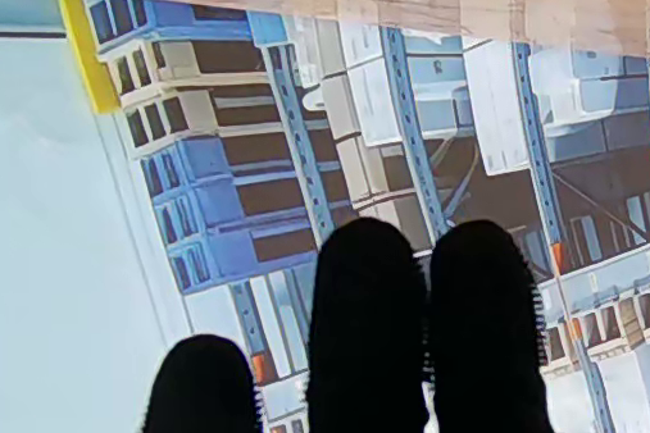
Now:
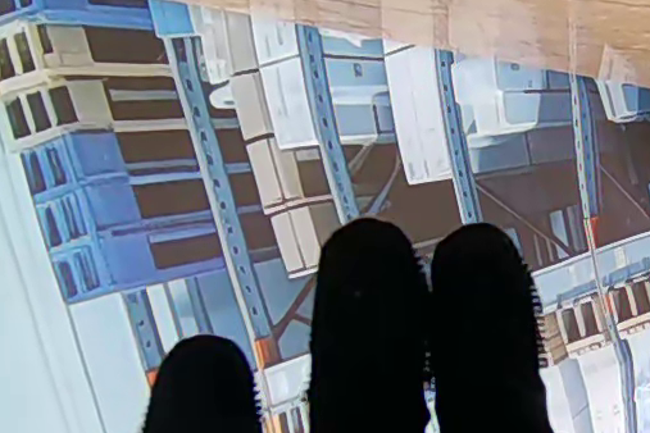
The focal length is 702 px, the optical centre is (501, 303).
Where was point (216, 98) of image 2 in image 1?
[308, 100]
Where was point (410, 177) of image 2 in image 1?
[489, 168]
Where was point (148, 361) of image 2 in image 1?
[251, 347]
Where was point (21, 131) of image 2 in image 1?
[140, 140]
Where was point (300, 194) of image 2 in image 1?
[386, 188]
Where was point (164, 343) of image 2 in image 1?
[264, 331]
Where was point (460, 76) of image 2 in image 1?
[537, 67]
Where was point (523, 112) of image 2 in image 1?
[600, 99]
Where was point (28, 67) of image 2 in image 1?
[145, 81]
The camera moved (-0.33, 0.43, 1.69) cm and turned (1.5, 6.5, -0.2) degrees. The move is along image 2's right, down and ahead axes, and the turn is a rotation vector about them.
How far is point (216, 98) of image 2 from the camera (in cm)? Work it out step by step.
In image 1: (308, 100)
Lens distortion: small
With the camera's turn undone = (308, 100) rotated by (-1.5, -6.5, 0.2) degrees = (222, 112)
Parallax in y = 112 − 98 = 14 px
Pixels from centre = 112 − 303 = -191 px
Depth = (focal length × move down − pixels from centre × move ahead) ÷ parallax = (702 × 0.43 − (-191) × 1.69) ÷ 14 = (301.86 − (-322.79)) ÷ 14 = 624.65 ÷ 14 = 44.6 cm
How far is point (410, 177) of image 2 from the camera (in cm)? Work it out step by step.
In image 1: (489, 168)
Lens distortion: small
With the camera's turn undone = (489, 168) rotated by (-1.5, -6.5, 0.2) degrees = (410, 186)
Parallax in y = 186 − 177 = 9 px, too small to triangulate
Depth by eye ≈ 58.4 cm
